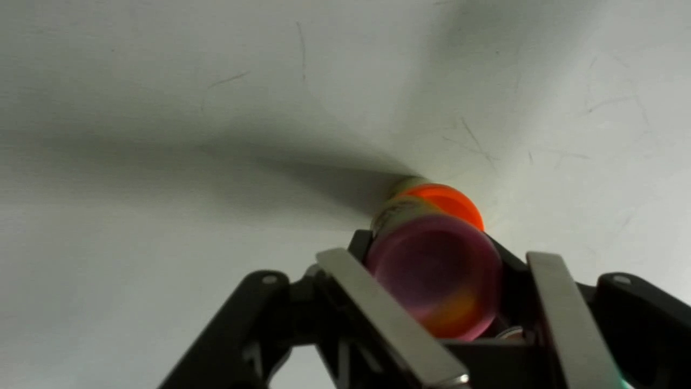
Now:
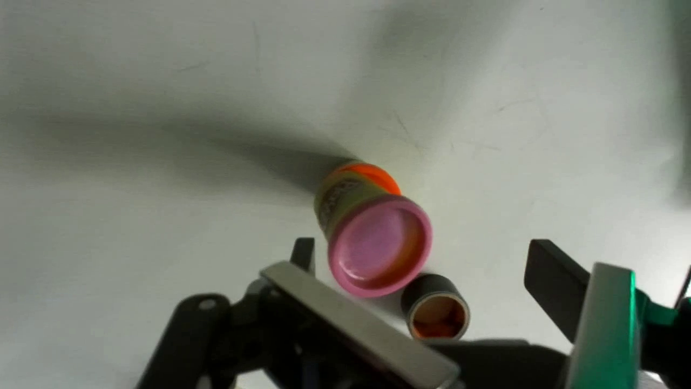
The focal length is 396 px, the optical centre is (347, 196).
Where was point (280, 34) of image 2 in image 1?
[330, 37]
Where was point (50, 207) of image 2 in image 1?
[84, 240]
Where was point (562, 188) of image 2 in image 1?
[665, 201]
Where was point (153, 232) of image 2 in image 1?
[193, 264]
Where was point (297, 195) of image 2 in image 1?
[353, 219]
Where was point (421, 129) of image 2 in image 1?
[494, 138]
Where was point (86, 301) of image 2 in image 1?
[125, 340]
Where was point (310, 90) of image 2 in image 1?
[364, 99]
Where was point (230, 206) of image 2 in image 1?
[277, 233]
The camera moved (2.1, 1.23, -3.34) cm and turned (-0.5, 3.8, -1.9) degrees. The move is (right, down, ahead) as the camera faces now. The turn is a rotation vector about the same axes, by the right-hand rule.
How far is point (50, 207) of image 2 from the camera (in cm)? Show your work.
Match in image 1: (84, 240)
Lens distortion: small
Without the rotation = (84, 240) rotated by (0.5, -3.8, 1.9) degrees = (43, 229)
Disparity in y = 229 − 207 = 22 px
Pixels from centre = 229 − 196 = 33 px
Depth = (focal length × move down − pixels from centre × move ahead) ÷ disparity = (396 × 1.23 − 33 × (-3.34)) ÷ 22 = (487.08 − (-110.22)) ÷ 22 = 597.3 ÷ 22 = 27.1 cm
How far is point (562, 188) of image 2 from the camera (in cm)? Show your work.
Match in image 1: (665, 201)
Lens distortion: small
Without the rotation = (665, 201) rotated by (0.5, -3.8, 1.9) degrees = (624, 207)
Disparity in x = 624 − 562 = 62 px
Pixels from centre = 624 − 347 = 277 px
Depth = (focal length × move right − pixels from centre × move ahead) ÷ disparity = (396 × 2.1 − 277 × (-3.34)) ÷ 62 = (831.6 − (-925.18)) ÷ 62 = 1756.78 ÷ 62 = 28.3 cm
